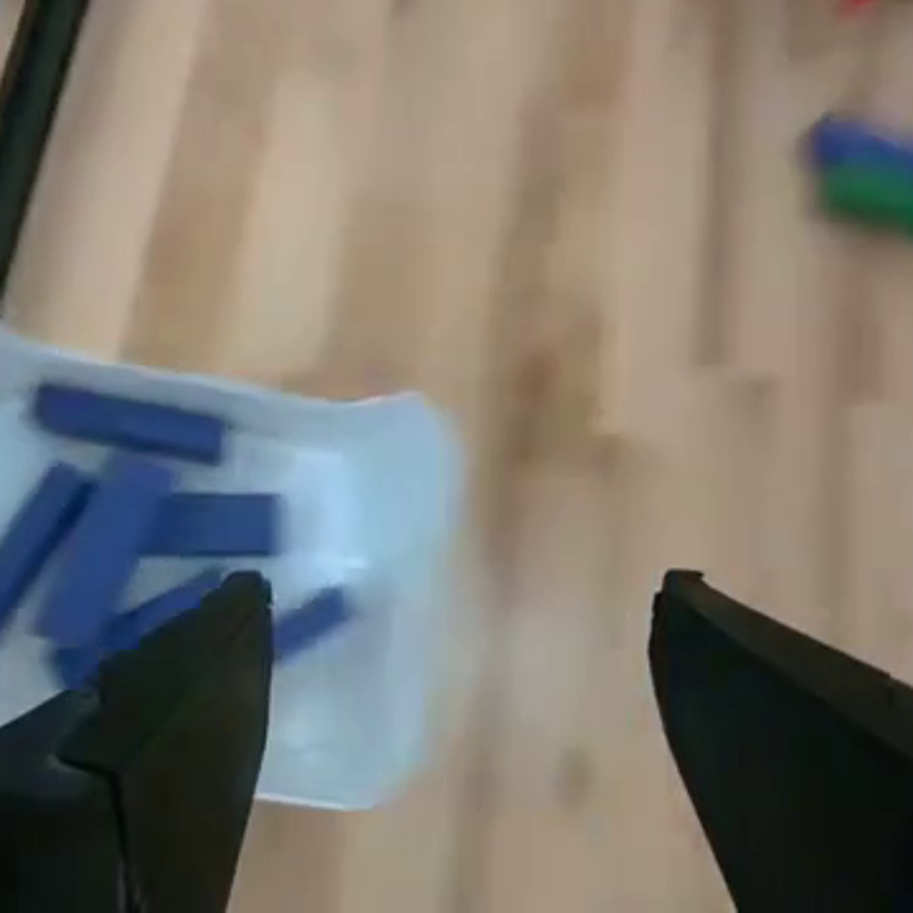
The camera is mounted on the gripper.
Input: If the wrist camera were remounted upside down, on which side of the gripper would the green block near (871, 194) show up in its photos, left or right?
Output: left
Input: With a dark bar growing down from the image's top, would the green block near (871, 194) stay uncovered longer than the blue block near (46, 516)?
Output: no
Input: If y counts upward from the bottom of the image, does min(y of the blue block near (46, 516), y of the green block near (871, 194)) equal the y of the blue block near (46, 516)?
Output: yes
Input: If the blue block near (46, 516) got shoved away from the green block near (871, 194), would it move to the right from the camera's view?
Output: no
